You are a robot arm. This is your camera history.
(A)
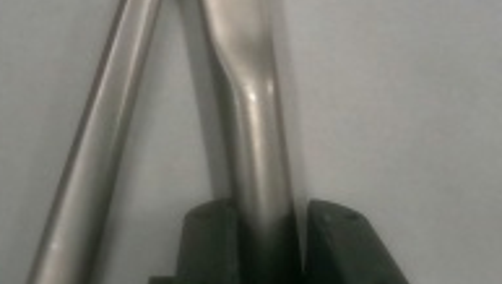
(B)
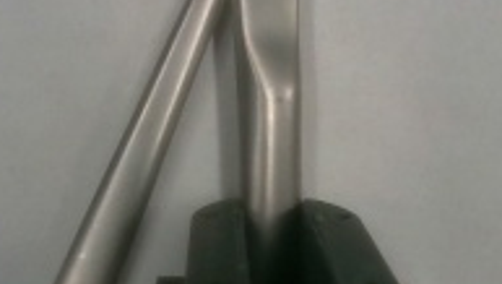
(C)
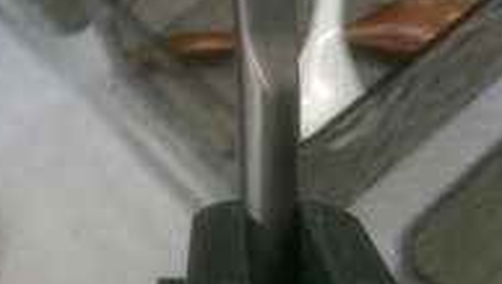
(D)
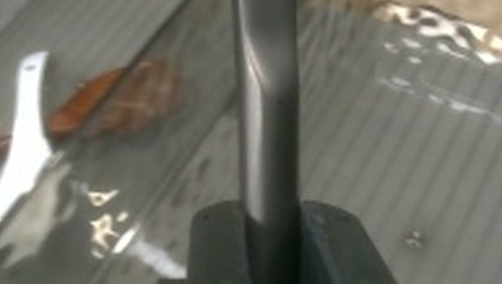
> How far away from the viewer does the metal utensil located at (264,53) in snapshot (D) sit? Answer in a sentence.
The camera sees the metal utensil located at (264,53) in snapshot (D) at a depth of 8.8 cm.
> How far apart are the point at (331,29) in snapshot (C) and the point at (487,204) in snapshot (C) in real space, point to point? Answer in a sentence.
From the point at (331,29) in snapshot (C) to the point at (487,204) in snapshot (C) it is 11.2 cm.
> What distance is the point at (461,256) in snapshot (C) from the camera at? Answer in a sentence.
From the lens, the point at (461,256) in snapshot (C) is about 23.5 cm away.
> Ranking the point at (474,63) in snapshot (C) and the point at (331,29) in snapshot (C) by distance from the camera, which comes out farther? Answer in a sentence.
Of the point at (474,63) in snapshot (C) and the point at (331,29) in snapshot (C), the more distant from the viewpoint is the point at (331,29) in snapshot (C).
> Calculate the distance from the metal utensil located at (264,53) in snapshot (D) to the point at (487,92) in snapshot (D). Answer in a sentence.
The vector from the metal utensil located at (264,53) in snapshot (D) to the point at (487,92) in snapshot (D) has a length of 23.0 cm.
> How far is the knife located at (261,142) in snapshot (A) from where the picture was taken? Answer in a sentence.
The image puts the knife located at (261,142) in snapshot (A) at a depth of 8.9 cm.
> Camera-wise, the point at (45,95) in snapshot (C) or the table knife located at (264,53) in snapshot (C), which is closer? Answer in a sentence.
Of the point at (45,95) in snapshot (C) and the table knife located at (264,53) in snapshot (C), nearest the camera position is the table knife located at (264,53) in snapshot (C).
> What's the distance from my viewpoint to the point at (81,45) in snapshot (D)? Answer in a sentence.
The point at (81,45) in snapshot (D) has a depth from the camera of 33.0 cm.
